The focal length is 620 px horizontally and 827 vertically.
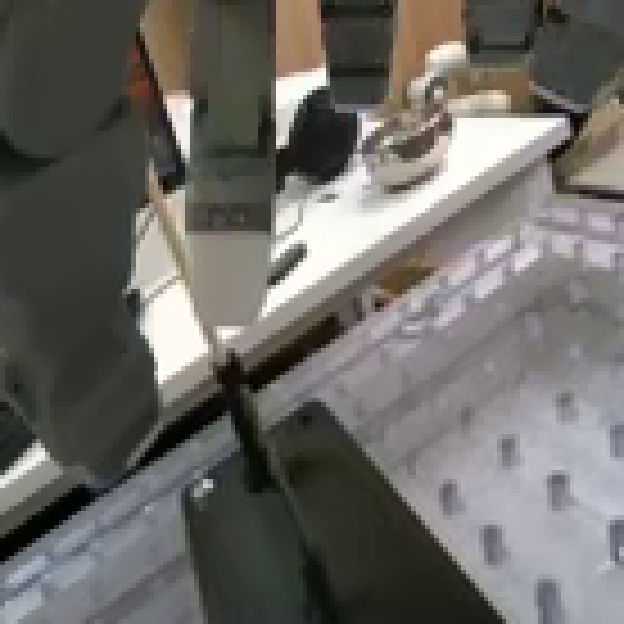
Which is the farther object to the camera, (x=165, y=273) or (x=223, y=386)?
(x=165, y=273)

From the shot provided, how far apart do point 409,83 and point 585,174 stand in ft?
7.90

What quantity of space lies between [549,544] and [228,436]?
0.17m

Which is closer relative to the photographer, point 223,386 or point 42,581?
point 223,386

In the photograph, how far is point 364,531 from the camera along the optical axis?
19.8cm

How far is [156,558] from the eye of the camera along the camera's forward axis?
252 millimetres

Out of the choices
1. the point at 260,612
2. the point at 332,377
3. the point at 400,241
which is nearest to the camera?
the point at 260,612

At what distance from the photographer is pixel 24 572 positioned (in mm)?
287

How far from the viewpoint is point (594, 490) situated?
18.2 centimetres

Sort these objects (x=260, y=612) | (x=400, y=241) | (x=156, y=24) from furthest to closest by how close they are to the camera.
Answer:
(x=156, y=24)
(x=400, y=241)
(x=260, y=612)

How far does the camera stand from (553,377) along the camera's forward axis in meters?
0.23

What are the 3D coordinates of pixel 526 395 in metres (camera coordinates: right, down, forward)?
(0.080, 0.024, 0.231)

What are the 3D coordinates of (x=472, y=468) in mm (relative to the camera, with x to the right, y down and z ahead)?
(55, 41, 214)

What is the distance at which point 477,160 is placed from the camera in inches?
27.99

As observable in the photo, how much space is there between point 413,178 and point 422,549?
58.1 centimetres

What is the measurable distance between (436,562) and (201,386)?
0.46m

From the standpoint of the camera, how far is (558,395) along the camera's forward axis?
22.3cm

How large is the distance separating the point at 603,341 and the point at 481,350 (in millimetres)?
50

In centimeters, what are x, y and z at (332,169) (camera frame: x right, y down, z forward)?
(3.0, -16.0, 92.6)

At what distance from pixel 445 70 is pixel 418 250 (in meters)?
1.98

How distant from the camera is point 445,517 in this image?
20.1 cm

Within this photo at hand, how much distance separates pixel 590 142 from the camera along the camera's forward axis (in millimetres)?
2044
